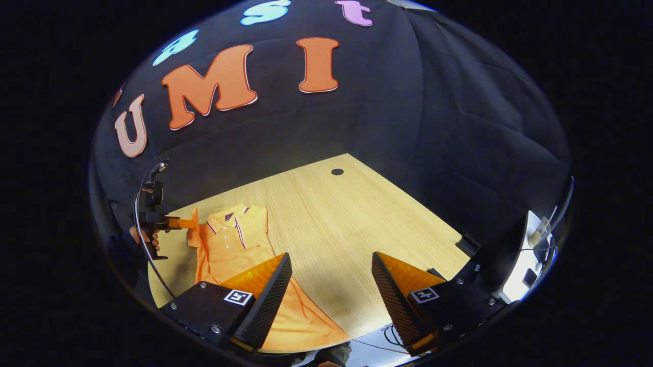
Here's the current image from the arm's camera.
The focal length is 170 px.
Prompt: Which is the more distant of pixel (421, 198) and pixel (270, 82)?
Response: pixel (421, 198)

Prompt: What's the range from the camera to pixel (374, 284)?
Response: 27.9 centimetres

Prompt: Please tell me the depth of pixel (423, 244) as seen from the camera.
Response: 33.9 centimetres

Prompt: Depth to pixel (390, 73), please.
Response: 50.4 centimetres

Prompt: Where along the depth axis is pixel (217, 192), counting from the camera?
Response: 62.8 centimetres

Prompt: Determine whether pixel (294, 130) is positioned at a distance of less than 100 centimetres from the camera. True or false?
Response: true

